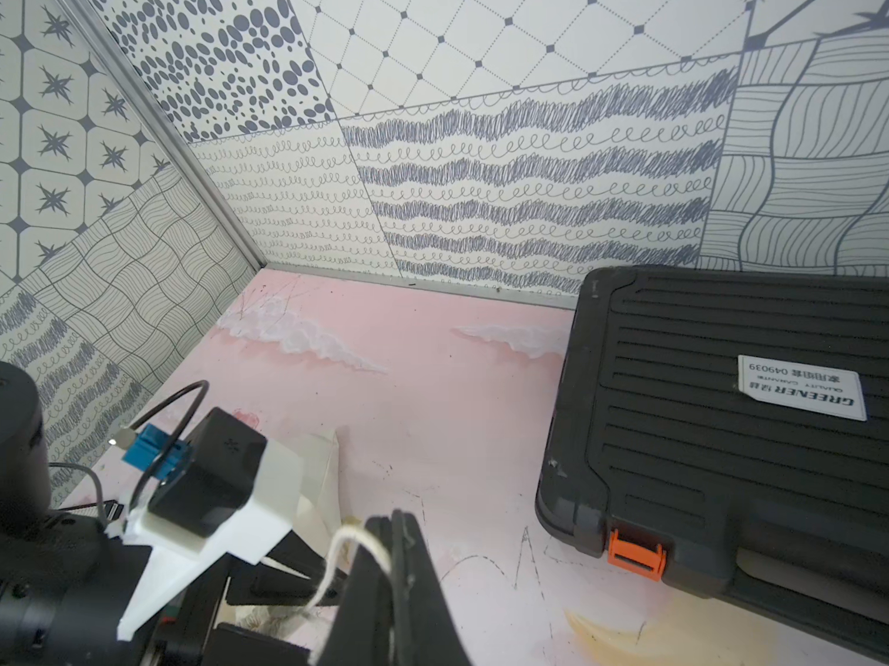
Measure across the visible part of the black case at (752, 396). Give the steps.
Actual size ≈ 26.8 cm
Edge pixels: (742, 606), (759, 273)
Apparent size = √((759 − 742)² + (606 − 273)²) = 333 px
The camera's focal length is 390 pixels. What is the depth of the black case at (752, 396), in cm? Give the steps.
Distance = focal length × actual size ÷ apparent size = 390 × 26.8 ÷ 333 = 31.4 cm
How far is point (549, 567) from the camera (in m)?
0.35
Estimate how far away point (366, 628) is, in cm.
6.2
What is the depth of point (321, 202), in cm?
67.5
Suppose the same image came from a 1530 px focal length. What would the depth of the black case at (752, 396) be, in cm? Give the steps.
Distance = focal length × actual size ÷ apparent size = 1530 × 26.8 ÷ 333 = 123.1 cm
